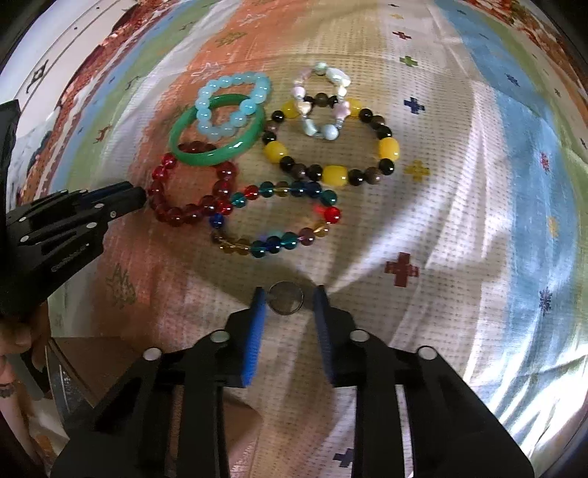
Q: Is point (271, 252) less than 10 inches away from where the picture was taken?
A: Yes
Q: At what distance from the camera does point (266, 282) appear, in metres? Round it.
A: Approximately 0.12 metres.
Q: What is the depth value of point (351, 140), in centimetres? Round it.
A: 12 centimetres.
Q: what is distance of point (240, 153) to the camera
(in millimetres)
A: Point (240, 153) sits about 137 millimetres away.
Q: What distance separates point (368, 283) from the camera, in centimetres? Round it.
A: Close to 11 centimetres.
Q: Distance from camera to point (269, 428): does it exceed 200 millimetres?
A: No
